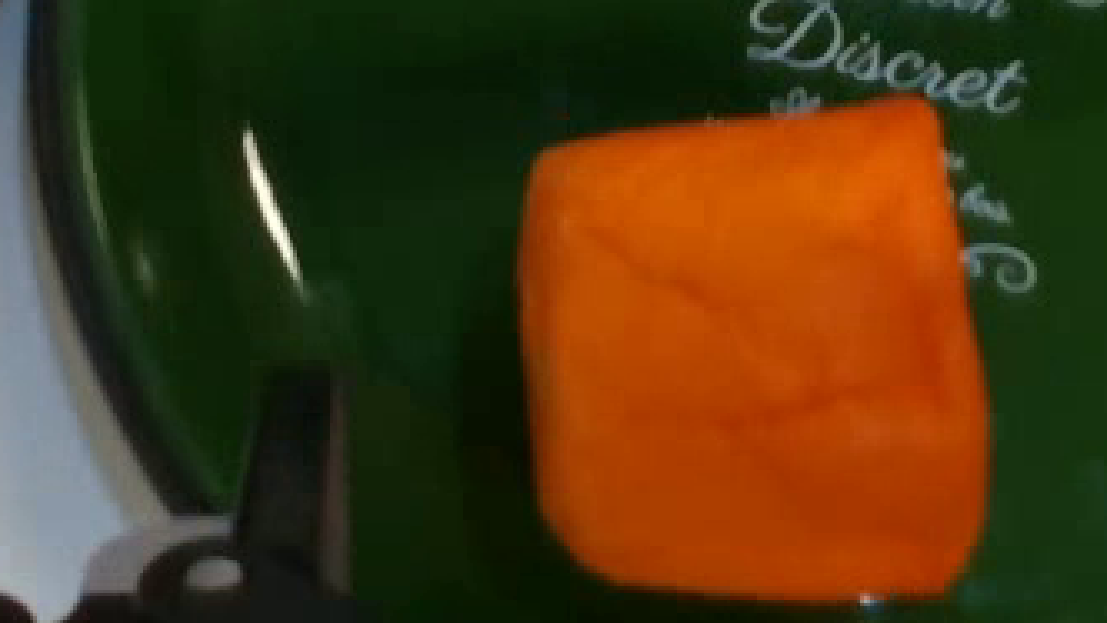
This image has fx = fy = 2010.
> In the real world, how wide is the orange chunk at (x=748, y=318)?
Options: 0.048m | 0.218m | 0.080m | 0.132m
0.048m
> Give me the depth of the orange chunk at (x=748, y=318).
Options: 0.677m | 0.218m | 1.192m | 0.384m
0.218m
